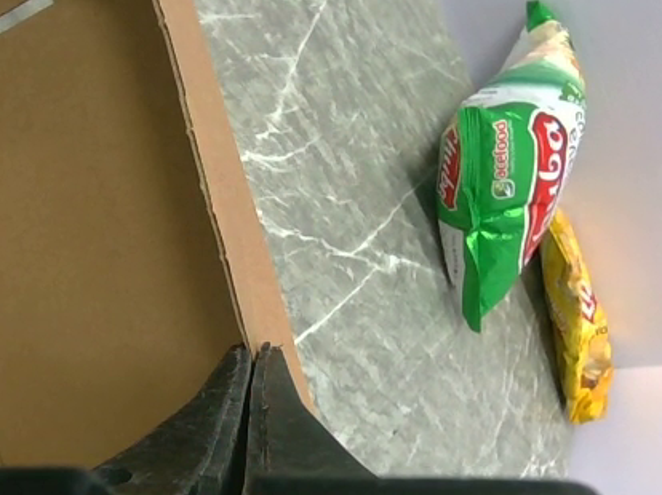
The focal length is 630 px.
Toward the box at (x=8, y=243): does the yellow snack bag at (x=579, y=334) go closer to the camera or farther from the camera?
closer
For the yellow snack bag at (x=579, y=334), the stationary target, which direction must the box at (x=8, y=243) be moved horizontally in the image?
right
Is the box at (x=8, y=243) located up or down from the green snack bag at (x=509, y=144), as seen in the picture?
down
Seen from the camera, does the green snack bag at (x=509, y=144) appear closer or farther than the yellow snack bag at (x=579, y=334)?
closer
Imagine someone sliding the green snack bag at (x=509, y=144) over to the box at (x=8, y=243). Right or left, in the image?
left
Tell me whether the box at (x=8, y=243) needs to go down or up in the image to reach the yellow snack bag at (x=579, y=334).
down
